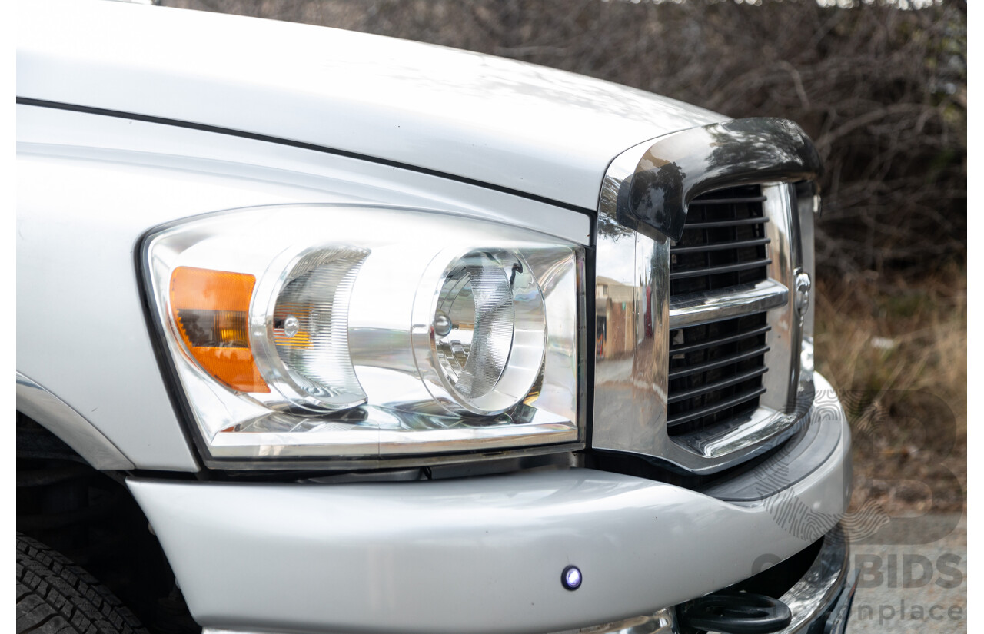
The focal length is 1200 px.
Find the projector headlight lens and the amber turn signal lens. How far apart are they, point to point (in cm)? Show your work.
Projector headlight lens: pixel (368, 335), depth: about 134.9 cm
Amber turn signal lens: pixel (217, 323), depth: about 134.4 cm
Difference across the image: about 16.9 cm
Depth difference = 134.9 - 134.4 = 0.5 cm
Total distance = sqrt(difference across the image^2 + depth difference^2) = sqrt(16.9^2 + 0.5^2) = 16.9 cm
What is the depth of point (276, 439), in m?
1.344
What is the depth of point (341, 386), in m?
1.360
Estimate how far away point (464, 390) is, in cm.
138.9
